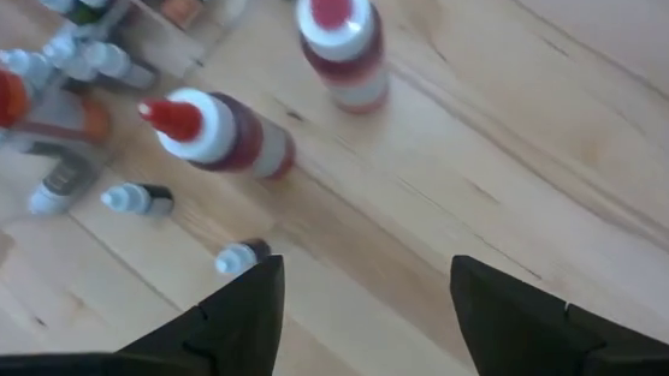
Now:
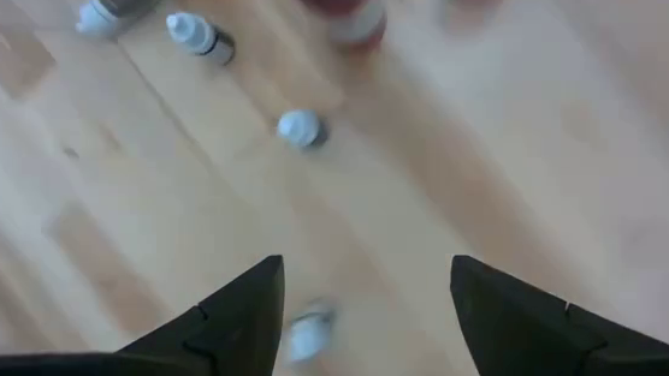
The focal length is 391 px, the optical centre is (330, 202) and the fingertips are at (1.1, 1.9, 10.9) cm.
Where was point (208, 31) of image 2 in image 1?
[143, 194]
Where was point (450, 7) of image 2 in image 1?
[351, 119]
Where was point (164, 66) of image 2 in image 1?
[114, 226]
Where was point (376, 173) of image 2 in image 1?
[319, 277]
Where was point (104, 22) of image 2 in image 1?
[52, 202]
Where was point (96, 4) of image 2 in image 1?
[43, 190]
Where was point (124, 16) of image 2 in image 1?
[71, 193]
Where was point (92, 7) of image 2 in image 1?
[40, 194]
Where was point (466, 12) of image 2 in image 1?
[368, 119]
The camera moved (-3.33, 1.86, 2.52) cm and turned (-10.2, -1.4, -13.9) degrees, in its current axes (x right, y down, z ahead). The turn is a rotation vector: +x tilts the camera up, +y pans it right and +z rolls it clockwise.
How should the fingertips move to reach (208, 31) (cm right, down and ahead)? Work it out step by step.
Same point in image 1: (143, 194)
Lens distortion: small
Corrected for the turn = (143, 194) rotated by (10.2, 1.4, 13.9) degrees = (165, 80)
Shift in y = 80 − 31 = 49 px
Pixels from centre = 80 − 202 = -122 px
Depth = (focal length × move down − pixels from centre × move ahead) ÷ shift = (391 × 1.86 − (-122) × 2.52) ÷ 49 = (727.26 − (-307.44)) ÷ 49 = 1034.7 ÷ 49 = 21.1 cm
Right of the camera = (x − centre x) × depth ÷ focal length = (208 − 330) × 21.1 ÷ 391 = -6.6 cm
Down from the camera = (y − centre y) × depth ÷ focal length = (31 − 202) × 21.1 ÷ 391 = -9.2 cm
Offset = (right, down, depth) − fingertips = (-6.6, -9.2, 21.1) − (1.1, 1.9, 10.9) = (-7.7, -11.1, 10.2) cm
Between the fingers? no
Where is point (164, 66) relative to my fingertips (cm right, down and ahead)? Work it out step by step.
Same point in image 1: (114, 226)
Lens distortion: small
Corrected for the turn = (114, 226) rotated by (10.2, 1.4, 13.9) degrees = (132, 105)
Shift in y = 105 − 66 = 39 px
Pixels from centre = 105 − 202 = -97 px
Depth = (focal length × move down − pixels from centre × move ahead) ÷ shift = (391 × 1.86 − (-97) × 2.52) ÷ 39 = (727.26 − (-244.44)) ÷ 39 = 971.7 ÷ 39 = 24.9 cm
Right of the camera = (x − centre x) × depth ÷ focal length = (164 − 330) × 24.9 ÷ 391 = -10.6 cm
Down from the camera = (y − centre y) × depth ÷ focal length = (66 − 202) × 24.9 ÷ 391 = -8.7 cm
Offset = (right, down, depth) − fingertips = (-10.6, -8.7, 24.9) − (1.1, 1.9, 10.9) = (-11.7, -10.6, 14.0) cm
Between the fingers? no
